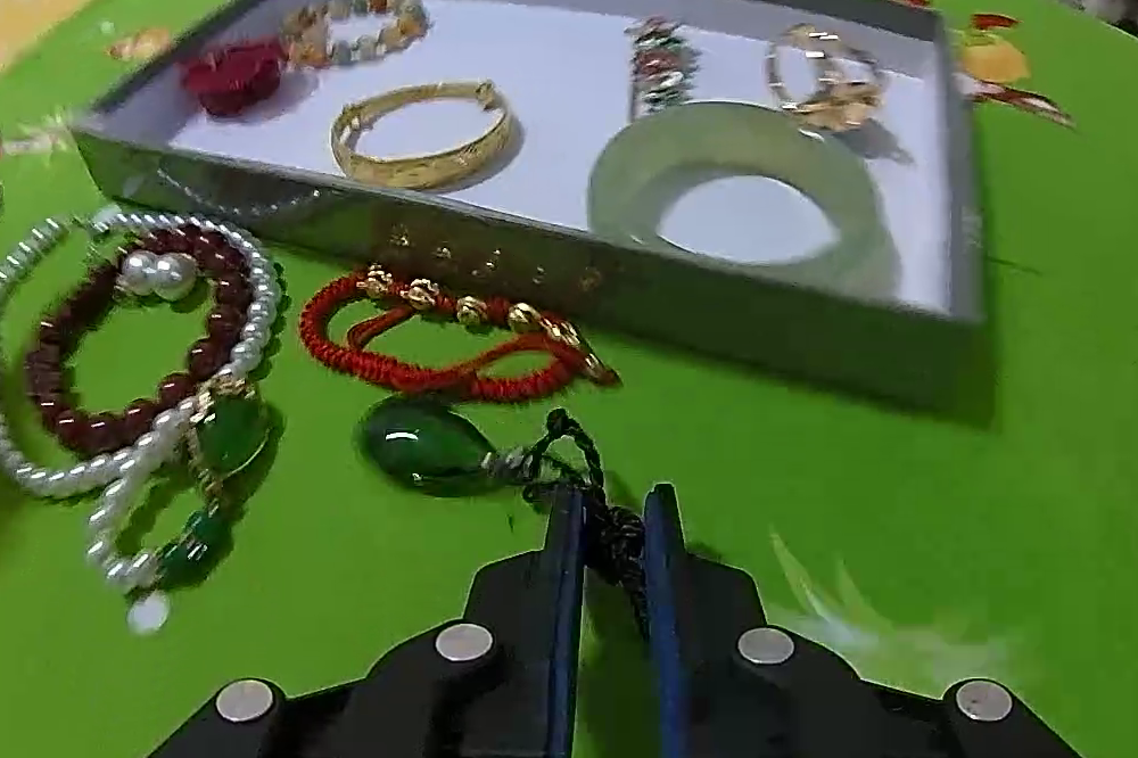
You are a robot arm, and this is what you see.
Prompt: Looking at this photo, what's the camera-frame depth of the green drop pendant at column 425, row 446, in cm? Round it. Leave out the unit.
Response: 14

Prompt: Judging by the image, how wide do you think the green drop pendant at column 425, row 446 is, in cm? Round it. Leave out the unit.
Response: 2

